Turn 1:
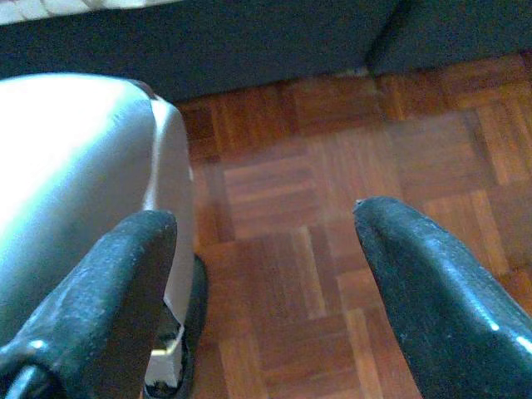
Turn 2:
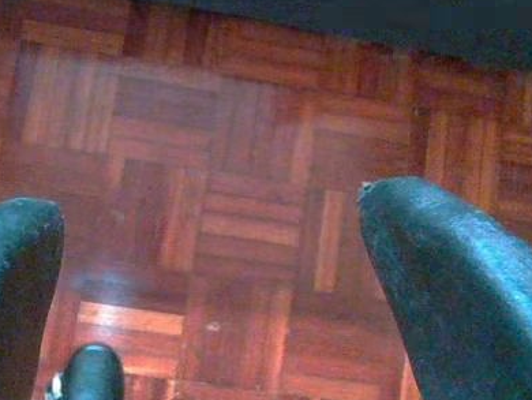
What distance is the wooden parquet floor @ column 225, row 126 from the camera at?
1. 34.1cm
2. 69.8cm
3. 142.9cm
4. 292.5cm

2

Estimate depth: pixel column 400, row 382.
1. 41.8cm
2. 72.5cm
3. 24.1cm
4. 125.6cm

2

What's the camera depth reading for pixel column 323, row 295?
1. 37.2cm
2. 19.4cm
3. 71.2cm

3

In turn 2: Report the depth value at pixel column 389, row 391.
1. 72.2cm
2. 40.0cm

1

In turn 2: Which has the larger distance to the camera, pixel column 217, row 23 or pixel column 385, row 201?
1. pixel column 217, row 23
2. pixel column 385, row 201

1

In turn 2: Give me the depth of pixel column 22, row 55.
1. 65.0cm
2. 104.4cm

1

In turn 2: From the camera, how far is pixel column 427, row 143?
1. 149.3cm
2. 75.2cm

2

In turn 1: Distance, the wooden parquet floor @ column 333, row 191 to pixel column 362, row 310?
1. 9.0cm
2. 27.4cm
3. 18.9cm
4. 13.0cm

3

